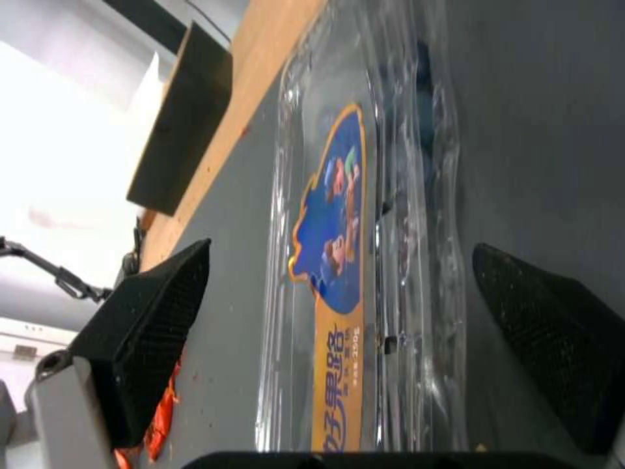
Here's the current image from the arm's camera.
Measured from the camera, the point at x=495, y=245 is 13 cm away.
The distance from the camera to the point at x=446, y=364 is 13 cm.
The distance between the lens and the point at x=480, y=296 is 13 cm.
The depth at the point at x=589, y=124 is 11 cm.
Straight-line distance, the point at x=589, y=124 to the point at x=202, y=331: 34 cm.
